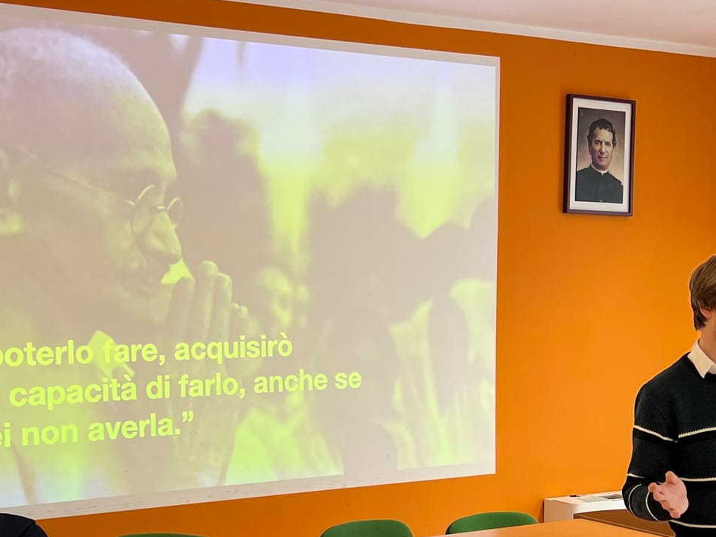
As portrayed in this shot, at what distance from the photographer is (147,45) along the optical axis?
482 cm

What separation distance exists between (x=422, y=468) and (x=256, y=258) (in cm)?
144

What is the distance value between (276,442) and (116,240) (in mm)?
1240

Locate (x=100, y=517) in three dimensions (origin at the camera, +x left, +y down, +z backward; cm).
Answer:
(114, 110, -460)

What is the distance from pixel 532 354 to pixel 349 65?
1.88 m

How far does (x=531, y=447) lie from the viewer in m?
5.96

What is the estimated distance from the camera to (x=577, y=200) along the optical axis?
612 centimetres

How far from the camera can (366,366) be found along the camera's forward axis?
541 centimetres

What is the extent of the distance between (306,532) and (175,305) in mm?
1313

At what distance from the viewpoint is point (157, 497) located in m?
4.75

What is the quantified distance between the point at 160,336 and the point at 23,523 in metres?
1.04

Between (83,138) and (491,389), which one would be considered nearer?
(83,138)

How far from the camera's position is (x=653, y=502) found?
2.89 m

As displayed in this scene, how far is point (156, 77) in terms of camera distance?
15.9ft

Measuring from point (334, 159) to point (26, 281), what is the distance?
1.66 metres

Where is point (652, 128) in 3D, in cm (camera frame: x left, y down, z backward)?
(-168, -79, -642)

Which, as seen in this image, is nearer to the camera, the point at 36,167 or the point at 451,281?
the point at 36,167

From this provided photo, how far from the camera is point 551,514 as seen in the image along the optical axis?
591cm

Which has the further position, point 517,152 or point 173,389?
point 517,152

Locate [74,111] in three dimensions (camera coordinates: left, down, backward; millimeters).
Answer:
(1231, -679, -4631)

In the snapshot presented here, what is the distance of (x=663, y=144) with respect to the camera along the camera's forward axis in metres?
6.47
